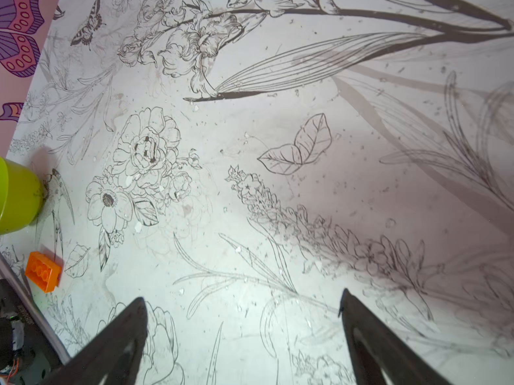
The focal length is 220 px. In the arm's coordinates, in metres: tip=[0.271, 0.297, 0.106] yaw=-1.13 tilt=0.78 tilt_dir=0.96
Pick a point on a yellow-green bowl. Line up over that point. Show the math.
Yellow-green bowl: at (8, 190)
Spot straight below the gripper: (292, 272)
Offset right in the picture ≈ -0.369 m
Offset up in the picture ≈ 0.081 m
Picture right, in the arm's axes = (cos(yaw), sin(yaw)) = (cos(-1.13), sin(-1.13)) = (0.427, -0.904)
Picture up, in the arm's axes = (-sin(yaw), cos(yaw)) = (0.904, 0.427)
Move = offset right · picture right + offset up · picture up = -0.369 · (0.427, -0.904) + 0.081 · (0.904, 0.427) = (-0.084, 0.368) m
New position = tip + move = (0.271, 0.297) + (-0.084, 0.368) = (0.187, 0.665) m
Distance to move = √((-0.084)² + 0.368²) = 0.377 m
Lined up before moving (within 0.02 m)? 0.377 ≥ 0.02, so no
